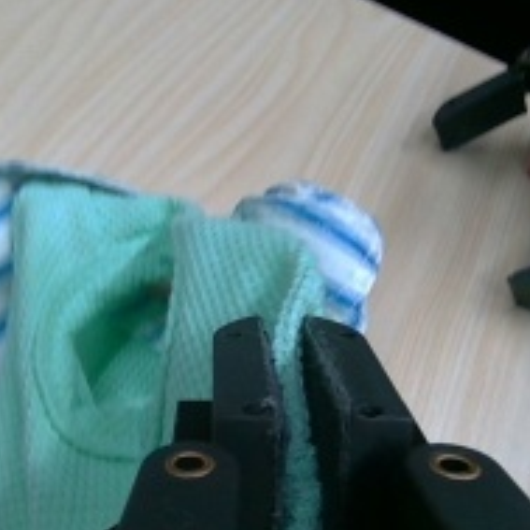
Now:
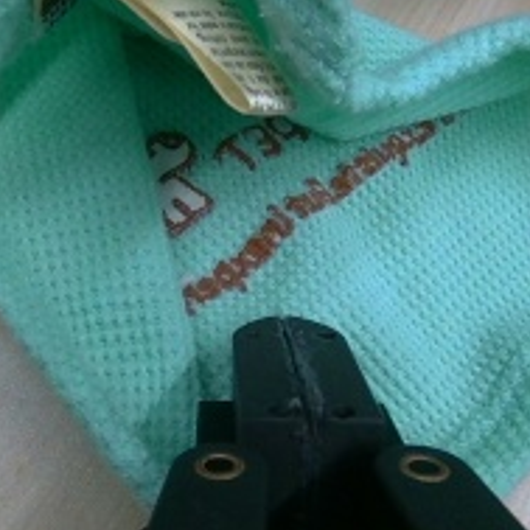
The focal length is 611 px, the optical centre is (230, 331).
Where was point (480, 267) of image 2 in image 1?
out of view
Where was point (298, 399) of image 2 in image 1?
on the gripper
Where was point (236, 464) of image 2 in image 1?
on the gripper
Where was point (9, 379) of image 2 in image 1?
out of view
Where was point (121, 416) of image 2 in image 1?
out of view
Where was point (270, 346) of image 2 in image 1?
on the gripper
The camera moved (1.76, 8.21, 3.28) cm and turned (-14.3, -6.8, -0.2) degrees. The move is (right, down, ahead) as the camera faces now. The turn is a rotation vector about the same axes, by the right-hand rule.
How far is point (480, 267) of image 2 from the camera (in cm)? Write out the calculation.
Match in image 1: out of view, so can't triangulate
Depth by eye ≈ 11.2 cm
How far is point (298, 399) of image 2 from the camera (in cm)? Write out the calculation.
Match in image 1: it moves with the camera, so can't triangulate
Depth by eye ≈ 8.1 cm
